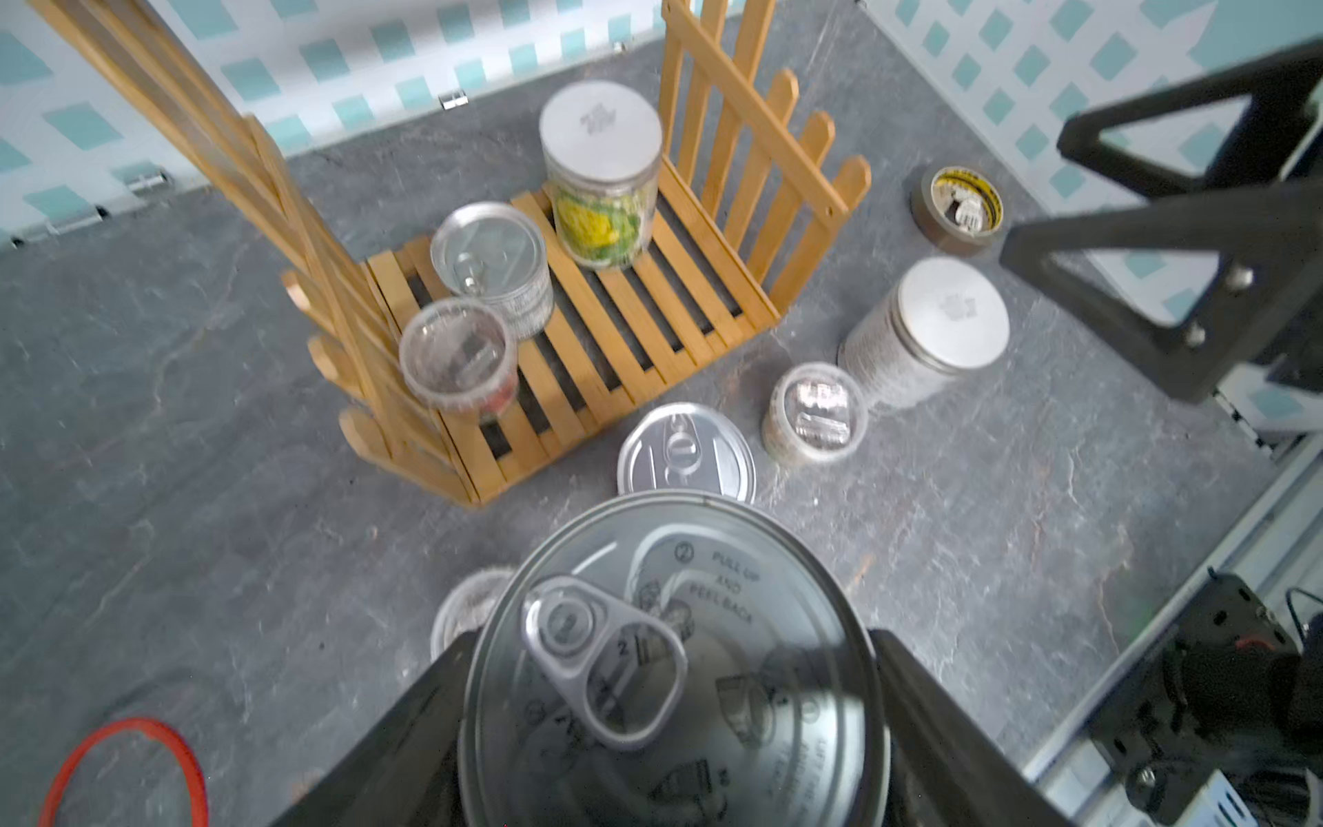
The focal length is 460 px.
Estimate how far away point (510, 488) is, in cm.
34.7
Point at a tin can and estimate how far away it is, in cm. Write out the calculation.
Location: (769, 748)
Endpoints: (473, 658), (873, 658)
Size in pixels = 873 - 473 = 400 px
Real size ~ 7.3 cm
Depth = focal length * real size / size in pixels = 460 * 7.3 / 400 = 8.4 cm
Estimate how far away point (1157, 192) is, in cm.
21.8
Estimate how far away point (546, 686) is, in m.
0.08
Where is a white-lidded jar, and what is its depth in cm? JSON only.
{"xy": [934, 334], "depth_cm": 32.1}
